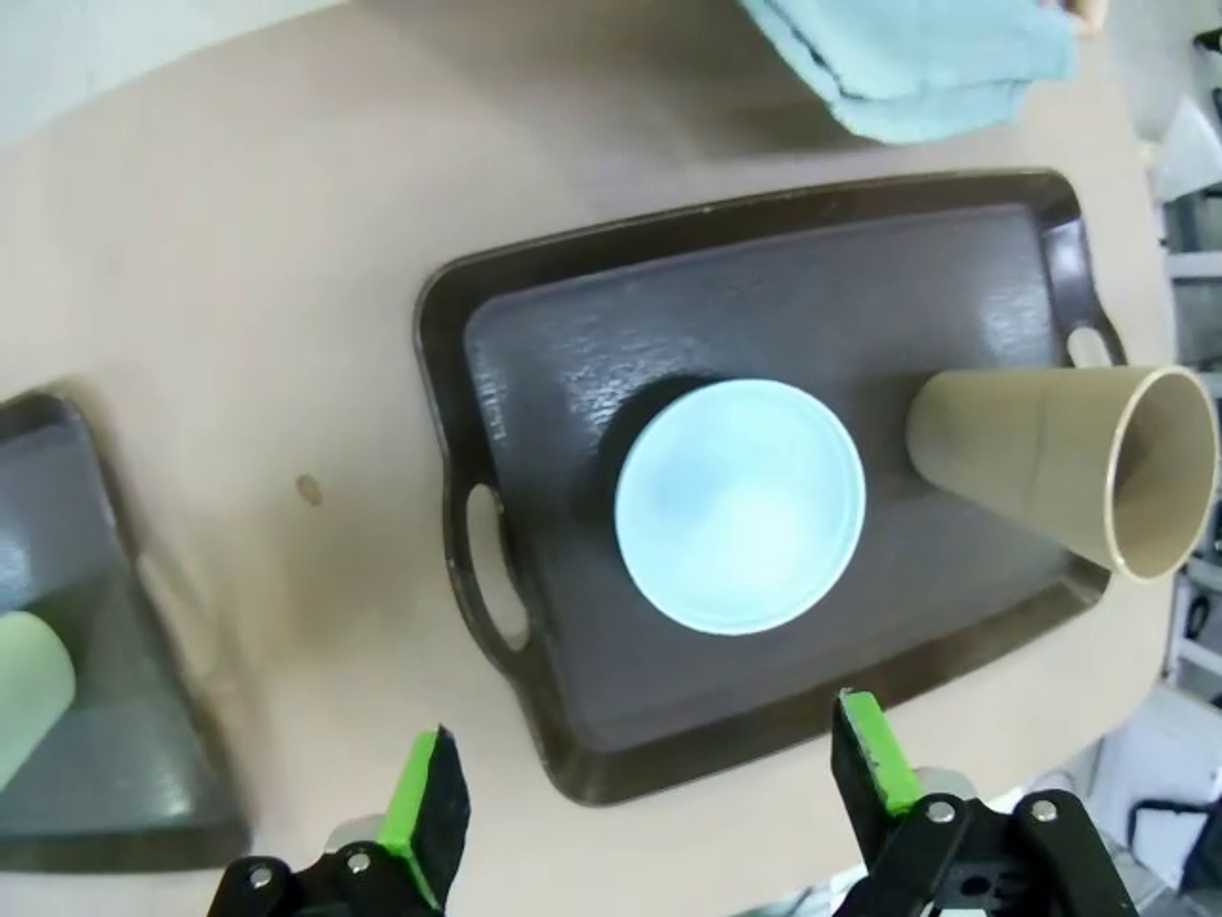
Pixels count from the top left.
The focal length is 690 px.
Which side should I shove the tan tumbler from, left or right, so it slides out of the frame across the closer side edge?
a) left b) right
a) left
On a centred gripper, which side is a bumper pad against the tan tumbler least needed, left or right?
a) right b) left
b) left
